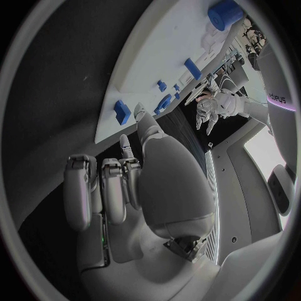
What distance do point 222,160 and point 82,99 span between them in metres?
2.796

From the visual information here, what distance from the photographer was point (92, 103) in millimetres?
91

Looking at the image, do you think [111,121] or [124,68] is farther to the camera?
[111,121]

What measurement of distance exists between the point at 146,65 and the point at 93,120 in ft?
0.337

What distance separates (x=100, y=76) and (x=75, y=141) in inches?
3.81

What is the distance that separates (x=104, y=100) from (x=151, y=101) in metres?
0.147

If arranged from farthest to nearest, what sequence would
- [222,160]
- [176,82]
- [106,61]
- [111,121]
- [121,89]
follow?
[222,160]
[176,82]
[111,121]
[121,89]
[106,61]

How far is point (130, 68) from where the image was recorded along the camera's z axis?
69 mm

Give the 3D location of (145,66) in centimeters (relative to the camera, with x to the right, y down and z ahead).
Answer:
(-0.3, -7.7, 7.9)

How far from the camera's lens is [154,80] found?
0.389ft

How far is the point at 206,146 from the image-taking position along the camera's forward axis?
2.822m

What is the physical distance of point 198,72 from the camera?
11.7cm

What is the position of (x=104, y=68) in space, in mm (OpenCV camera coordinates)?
(-46, -69, 66)

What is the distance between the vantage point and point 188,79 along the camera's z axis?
9.78 inches

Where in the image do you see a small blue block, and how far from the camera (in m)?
(122, 112), 0.116 m

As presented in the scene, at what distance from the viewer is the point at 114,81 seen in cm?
8.2

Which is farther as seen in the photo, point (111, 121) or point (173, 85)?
point (173, 85)

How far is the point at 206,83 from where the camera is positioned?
1119 millimetres
